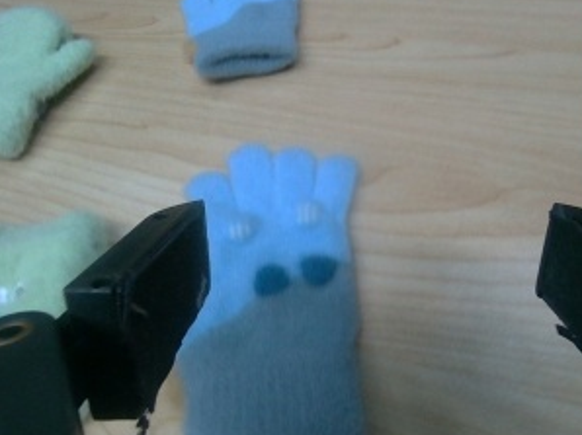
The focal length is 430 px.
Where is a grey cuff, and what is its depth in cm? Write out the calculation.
Pixel: (245, 18)
Edge pixels: (197, 47), (296, 33)
Size in pixels = √((296 − 197)² + (47 − 33)²) = 100 px
Real size ≈ 5.6 cm
Distance from the camera = focal length × real size / size in pixels = 430 × 5.6 / 100 = 24.1 cm
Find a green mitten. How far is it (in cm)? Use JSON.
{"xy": [2, 80], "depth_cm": 23.5}
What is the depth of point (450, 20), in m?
0.259
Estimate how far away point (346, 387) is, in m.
0.134
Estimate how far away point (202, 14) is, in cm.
27.7
